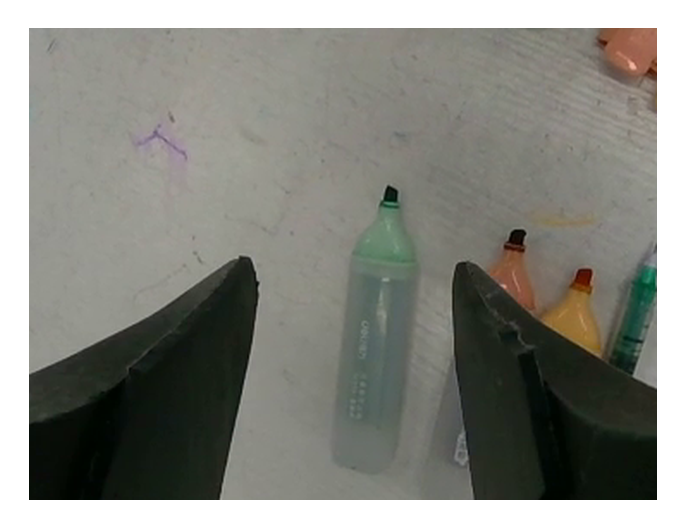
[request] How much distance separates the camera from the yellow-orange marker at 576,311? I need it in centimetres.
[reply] approx. 21.7 cm
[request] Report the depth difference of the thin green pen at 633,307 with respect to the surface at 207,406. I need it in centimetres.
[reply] approx. 10.0 cm
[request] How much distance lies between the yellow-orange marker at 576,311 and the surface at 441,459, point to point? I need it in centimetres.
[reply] approx. 7.7 cm
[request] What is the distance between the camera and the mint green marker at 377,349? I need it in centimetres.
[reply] approx. 25.4 cm
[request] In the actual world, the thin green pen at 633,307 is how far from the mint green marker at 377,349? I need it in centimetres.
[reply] approx. 9.2 cm
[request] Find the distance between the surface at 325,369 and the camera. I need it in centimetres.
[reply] approx. 26.3 cm
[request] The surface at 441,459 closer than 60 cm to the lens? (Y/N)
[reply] Y
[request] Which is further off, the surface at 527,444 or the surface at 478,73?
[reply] the surface at 478,73
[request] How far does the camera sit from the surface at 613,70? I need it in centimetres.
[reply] approx. 21.1 cm
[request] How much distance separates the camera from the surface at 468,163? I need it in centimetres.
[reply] approx. 23.3 cm
